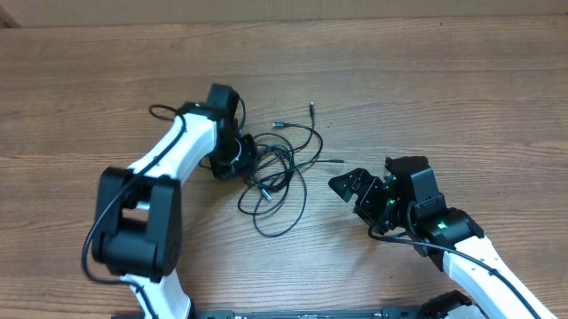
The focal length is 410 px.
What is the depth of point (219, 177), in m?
0.816
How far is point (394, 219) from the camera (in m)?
0.683
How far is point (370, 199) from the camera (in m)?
0.718
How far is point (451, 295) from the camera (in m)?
0.706
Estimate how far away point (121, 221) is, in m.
0.498
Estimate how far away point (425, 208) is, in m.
0.620
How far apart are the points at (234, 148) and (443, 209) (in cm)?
38.2
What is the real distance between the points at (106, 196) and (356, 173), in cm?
42.4
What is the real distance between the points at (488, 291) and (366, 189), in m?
0.263
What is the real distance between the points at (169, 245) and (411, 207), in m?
0.386
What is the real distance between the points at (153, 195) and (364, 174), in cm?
39.6
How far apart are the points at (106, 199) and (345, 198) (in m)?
0.402
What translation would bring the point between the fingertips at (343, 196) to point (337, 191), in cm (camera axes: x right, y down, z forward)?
-2.2, -1.4, -6.9
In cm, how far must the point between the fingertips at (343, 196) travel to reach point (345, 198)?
9.9
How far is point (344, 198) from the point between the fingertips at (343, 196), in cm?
10.0
